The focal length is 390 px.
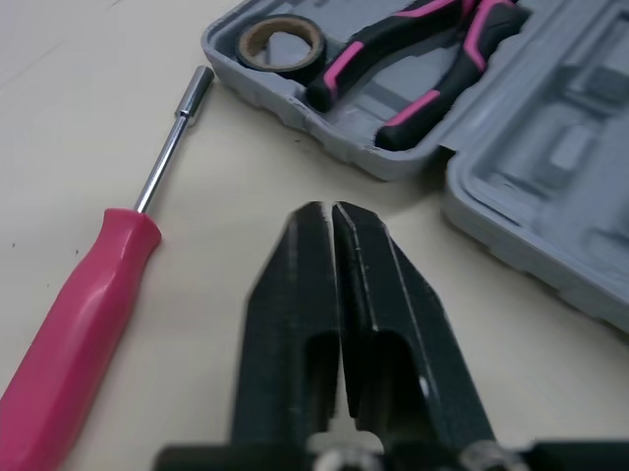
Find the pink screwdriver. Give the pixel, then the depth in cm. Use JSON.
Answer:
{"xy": [83, 313], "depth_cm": 12.4}

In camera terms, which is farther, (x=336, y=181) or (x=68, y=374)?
(x=336, y=181)

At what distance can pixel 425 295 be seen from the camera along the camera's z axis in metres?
0.07

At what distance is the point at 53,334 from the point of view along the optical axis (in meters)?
0.12

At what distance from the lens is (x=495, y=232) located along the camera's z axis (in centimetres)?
12.7

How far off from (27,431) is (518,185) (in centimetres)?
17.5

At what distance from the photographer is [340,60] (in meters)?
0.16

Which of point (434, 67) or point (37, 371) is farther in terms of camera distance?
point (434, 67)

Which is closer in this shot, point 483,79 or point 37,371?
point 37,371

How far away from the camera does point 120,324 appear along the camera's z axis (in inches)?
5.18

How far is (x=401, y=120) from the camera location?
0.15m

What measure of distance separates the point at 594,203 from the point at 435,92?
7.2cm

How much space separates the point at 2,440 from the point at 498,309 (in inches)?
5.98

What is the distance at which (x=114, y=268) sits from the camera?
0.13 meters

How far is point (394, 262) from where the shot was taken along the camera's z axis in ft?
0.23

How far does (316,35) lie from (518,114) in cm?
9.6

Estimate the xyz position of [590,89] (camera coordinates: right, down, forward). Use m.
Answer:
(0.114, -0.060, 0.158)

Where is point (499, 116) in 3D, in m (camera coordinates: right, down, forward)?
(0.072, -0.047, 0.150)
